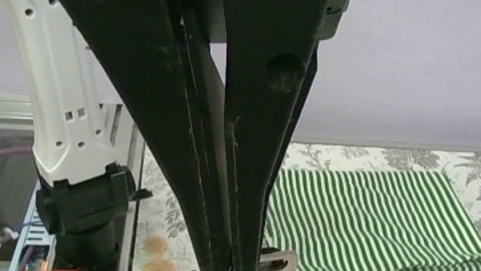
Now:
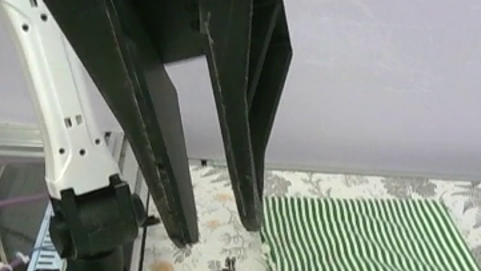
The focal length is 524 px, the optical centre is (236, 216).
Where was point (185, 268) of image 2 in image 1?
[179, 244]
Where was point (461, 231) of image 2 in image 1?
[464, 204]
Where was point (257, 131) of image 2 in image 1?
moved
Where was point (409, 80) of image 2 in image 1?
[412, 47]
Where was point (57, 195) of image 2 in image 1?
moved
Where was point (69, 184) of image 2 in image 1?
moved
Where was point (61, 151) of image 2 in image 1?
moved
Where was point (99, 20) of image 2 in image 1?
moved
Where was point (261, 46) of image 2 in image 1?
moved
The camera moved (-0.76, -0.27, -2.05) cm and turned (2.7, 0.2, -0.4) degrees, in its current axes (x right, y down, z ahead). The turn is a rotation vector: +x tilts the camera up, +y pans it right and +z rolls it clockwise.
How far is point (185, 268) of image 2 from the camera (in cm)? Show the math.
In image 1: (179, 244)
Lens distortion: small
With the camera's turn undone = (179, 244) rotated by (-2.7, -0.2, 0.4) degrees = (177, 268)
Shift in x = 177 - 185 = -8 px, too small to triangulate
Estimated depth ≈ 63.9 cm
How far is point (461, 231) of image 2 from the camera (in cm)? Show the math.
In image 1: (464, 204)
Lens distortion: small
With the camera's turn undone = (464, 204) rotated by (-2.7, -0.2, 0.4) degrees = (462, 230)
Shift in x = 462 - 461 = 1 px, too small to triangulate
Estimated depth ≈ 74.4 cm
